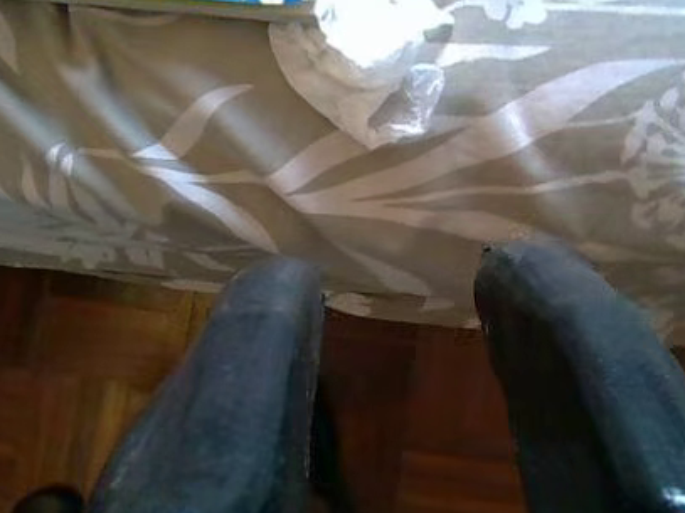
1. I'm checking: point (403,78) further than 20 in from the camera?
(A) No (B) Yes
(A) No
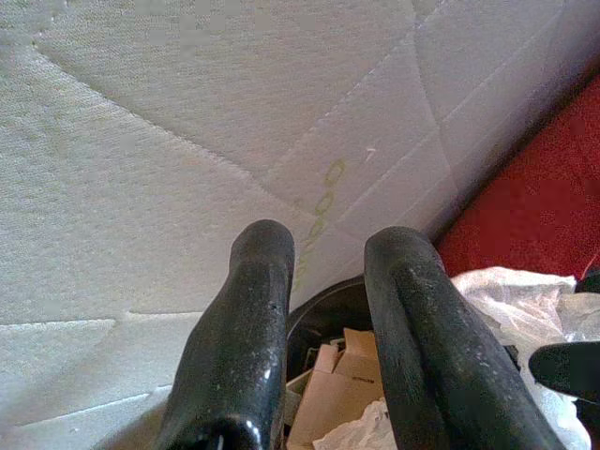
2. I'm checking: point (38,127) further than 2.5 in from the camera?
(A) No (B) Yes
(B) Yes
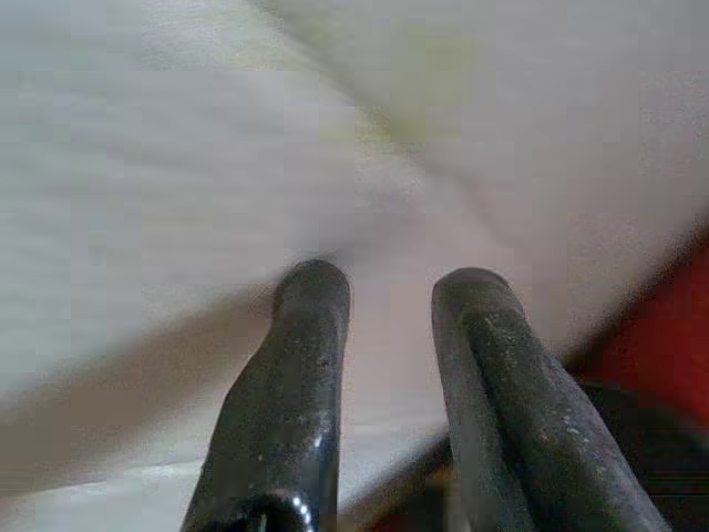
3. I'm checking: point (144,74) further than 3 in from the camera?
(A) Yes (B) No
(B) No
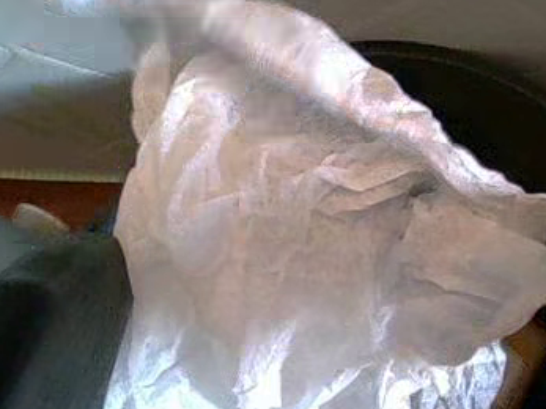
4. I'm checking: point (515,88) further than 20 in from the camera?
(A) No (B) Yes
(A) No
